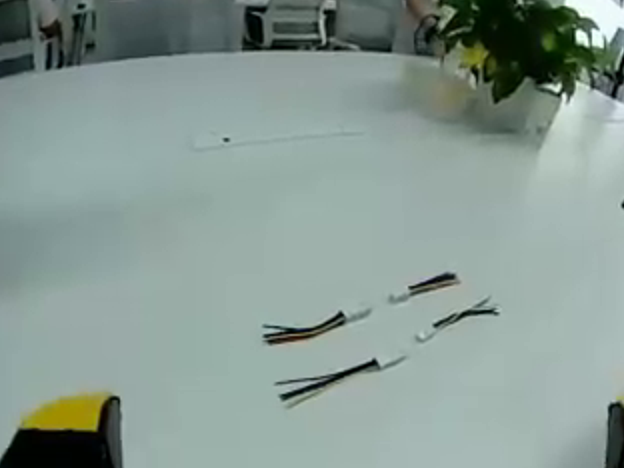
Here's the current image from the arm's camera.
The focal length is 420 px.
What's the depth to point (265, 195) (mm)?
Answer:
That's 487 millimeters.
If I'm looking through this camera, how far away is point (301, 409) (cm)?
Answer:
It's roughly 26.8 centimeters from the lens.
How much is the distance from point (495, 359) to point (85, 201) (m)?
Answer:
Just about 0.453 meters.
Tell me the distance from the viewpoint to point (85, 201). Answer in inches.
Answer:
Close to 17.4 inches.
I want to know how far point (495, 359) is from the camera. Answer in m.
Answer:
About 0.312 meters from the camera.
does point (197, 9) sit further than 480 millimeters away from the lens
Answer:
Yes
